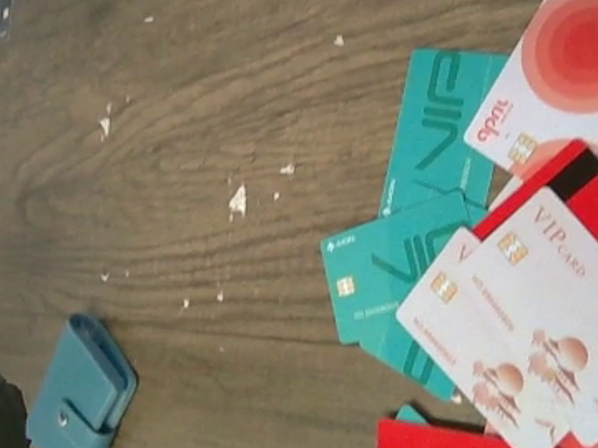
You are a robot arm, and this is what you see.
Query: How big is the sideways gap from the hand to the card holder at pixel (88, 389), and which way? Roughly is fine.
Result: 0.16 m left
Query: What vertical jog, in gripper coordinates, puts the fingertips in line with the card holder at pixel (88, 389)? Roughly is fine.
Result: 0.24 m down
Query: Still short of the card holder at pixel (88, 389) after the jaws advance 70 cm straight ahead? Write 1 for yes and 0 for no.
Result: 0
